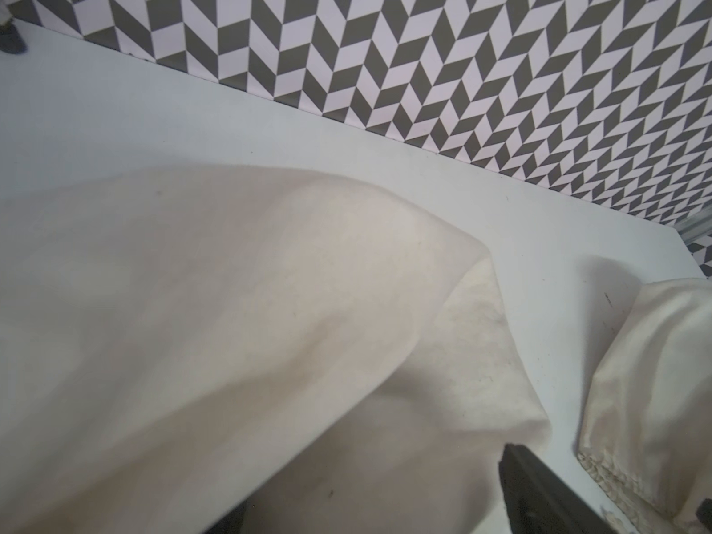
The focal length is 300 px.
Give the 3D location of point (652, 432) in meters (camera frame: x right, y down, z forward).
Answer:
(0.244, 0.128, 0.259)

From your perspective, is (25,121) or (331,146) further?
(331,146)

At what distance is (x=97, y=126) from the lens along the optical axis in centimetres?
20.1

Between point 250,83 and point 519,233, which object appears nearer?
point 250,83

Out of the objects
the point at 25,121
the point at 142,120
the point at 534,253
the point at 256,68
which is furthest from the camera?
the point at 534,253

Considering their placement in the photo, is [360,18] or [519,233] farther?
[519,233]

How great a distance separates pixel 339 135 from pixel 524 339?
0.256 metres

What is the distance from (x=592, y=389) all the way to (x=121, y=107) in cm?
44.6

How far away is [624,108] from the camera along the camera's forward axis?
0.379 meters

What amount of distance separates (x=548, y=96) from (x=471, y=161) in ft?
0.315

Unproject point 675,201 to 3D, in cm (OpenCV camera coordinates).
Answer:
(54.4, -10.5, 54.6)

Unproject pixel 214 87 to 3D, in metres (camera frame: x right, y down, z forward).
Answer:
(-0.129, -0.152, 0.265)

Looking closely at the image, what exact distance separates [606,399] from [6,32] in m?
0.528

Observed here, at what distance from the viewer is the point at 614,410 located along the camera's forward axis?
0.271 metres

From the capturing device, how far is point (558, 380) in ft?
0.874

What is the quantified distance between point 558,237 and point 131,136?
459mm

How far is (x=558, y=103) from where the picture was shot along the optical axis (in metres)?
0.359

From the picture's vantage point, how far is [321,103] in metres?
0.306

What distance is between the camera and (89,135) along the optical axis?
0.639ft

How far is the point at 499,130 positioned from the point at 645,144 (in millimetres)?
224

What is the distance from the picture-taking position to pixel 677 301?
0.315 meters

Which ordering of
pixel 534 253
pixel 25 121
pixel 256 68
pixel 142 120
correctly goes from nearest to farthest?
pixel 25 121 < pixel 142 120 < pixel 256 68 < pixel 534 253

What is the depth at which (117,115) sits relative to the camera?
0.213 m
